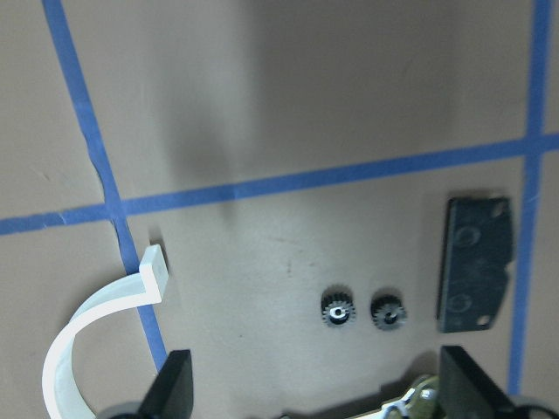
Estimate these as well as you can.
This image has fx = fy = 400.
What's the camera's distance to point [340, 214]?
Maybe 24.3 centimetres.
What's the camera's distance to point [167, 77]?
Maybe 21.4 centimetres.
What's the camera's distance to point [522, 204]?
Maybe 24.4 centimetres.
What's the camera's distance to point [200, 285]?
Maybe 25.7 centimetres.
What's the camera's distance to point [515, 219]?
Maybe 24.7 centimetres.
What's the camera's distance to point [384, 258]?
Maybe 25.4 centimetres.
